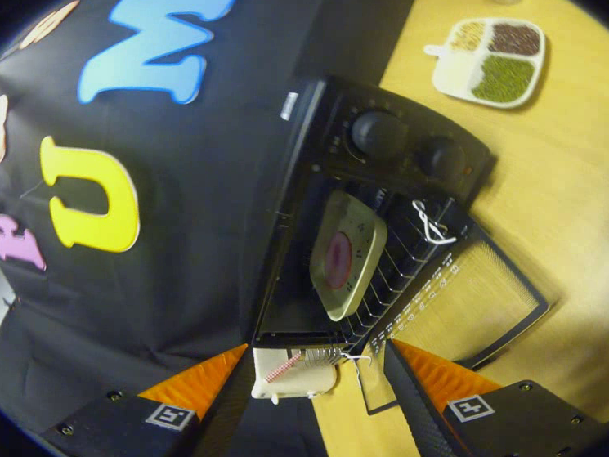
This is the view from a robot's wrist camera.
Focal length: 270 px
The camera is separated from point (x=399, y=272) by 0.24 m.
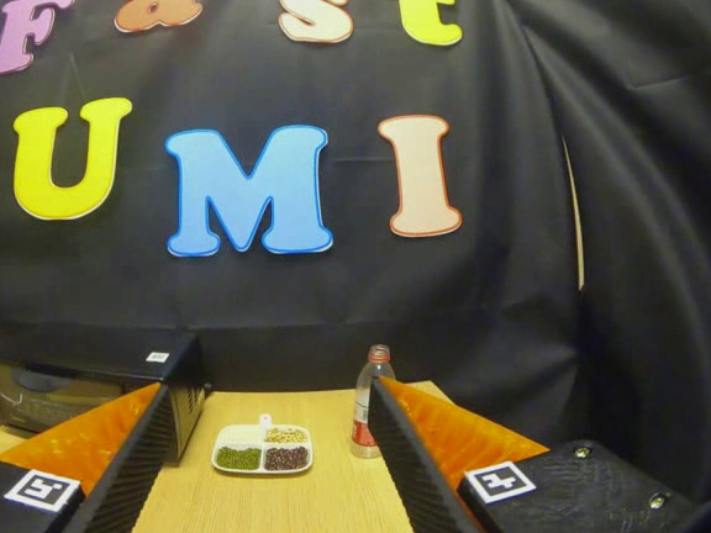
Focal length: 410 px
The camera is separated from point (x=140, y=66) by 0.65 m.
